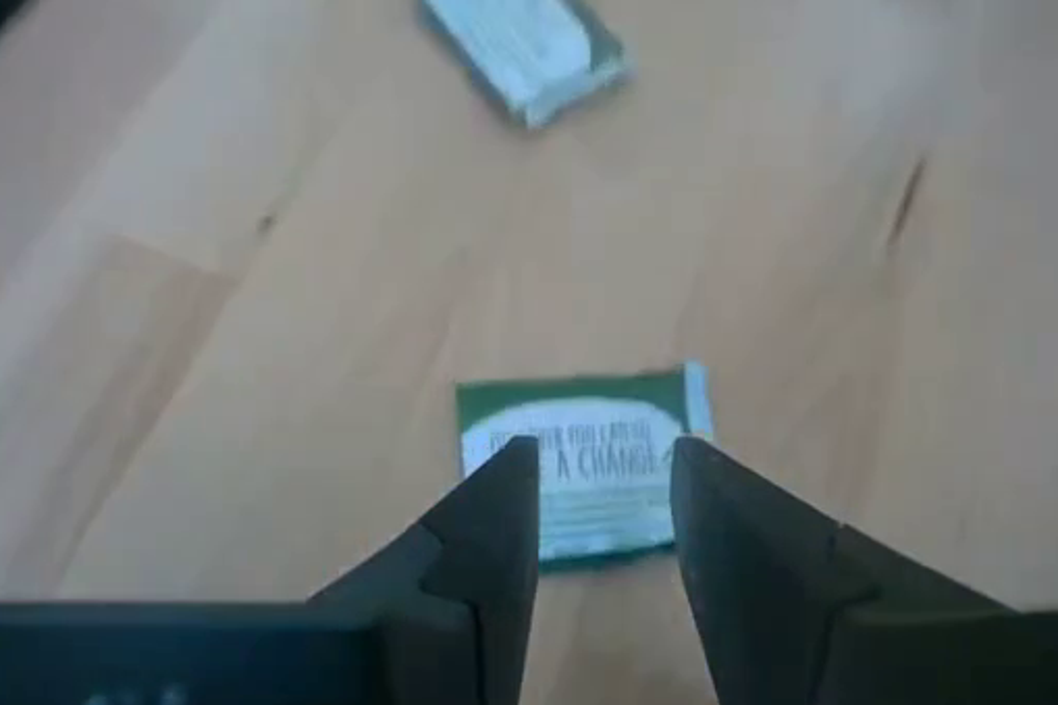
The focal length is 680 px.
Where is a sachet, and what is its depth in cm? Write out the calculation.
Pixel: (580, 468)
Endpoints: (580, 376), (597, 565)
Size in the image = sqrt((597 - 580)^2 + (565 - 376)^2) = 190 px
Physical size ≈ 3.8 cm
Distance from the camera = focal length * physical size / size in the image = 680 * 3.8 / 190 = 13.6 cm
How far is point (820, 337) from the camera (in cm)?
15.0
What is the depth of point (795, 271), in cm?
15.5
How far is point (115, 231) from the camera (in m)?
0.149
